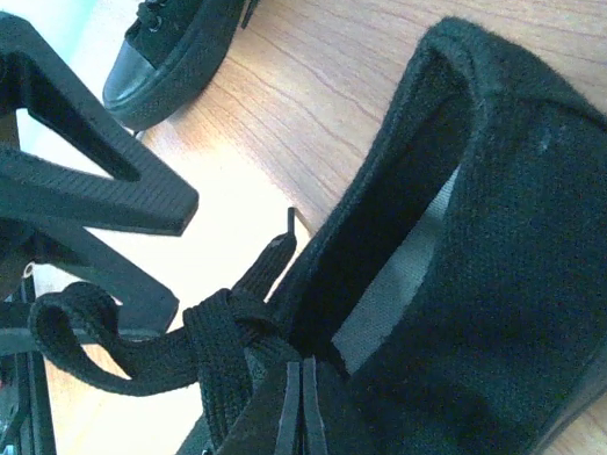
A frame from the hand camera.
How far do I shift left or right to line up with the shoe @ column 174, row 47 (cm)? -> 7.8 cm left
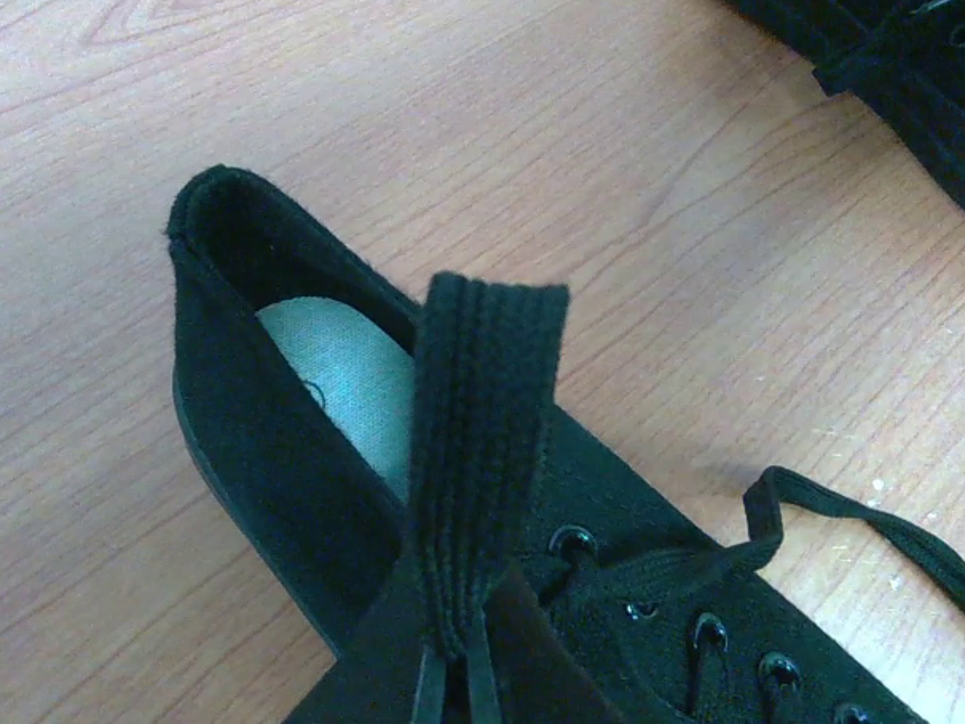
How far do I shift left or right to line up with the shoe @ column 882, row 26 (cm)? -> 15.2 cm right
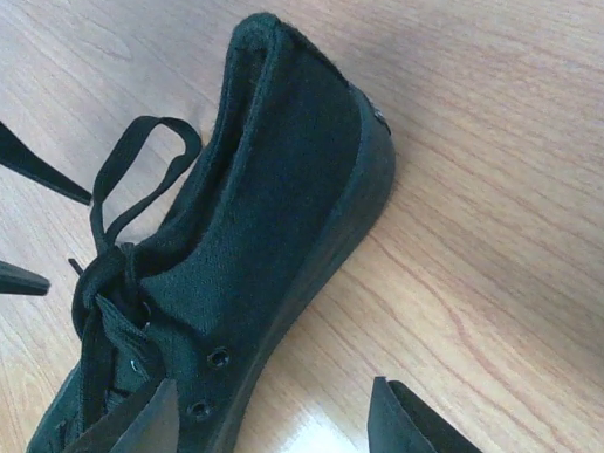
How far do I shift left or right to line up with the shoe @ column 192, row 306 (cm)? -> 2.6 cm left
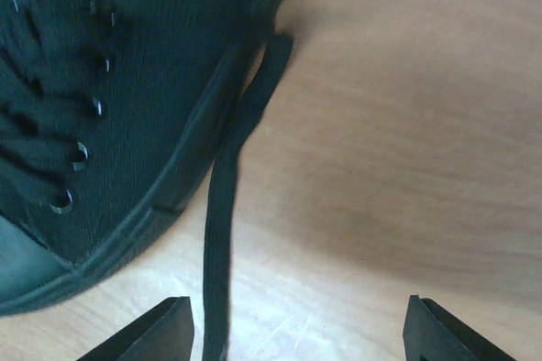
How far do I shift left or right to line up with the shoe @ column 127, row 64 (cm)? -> 5.4 cm left
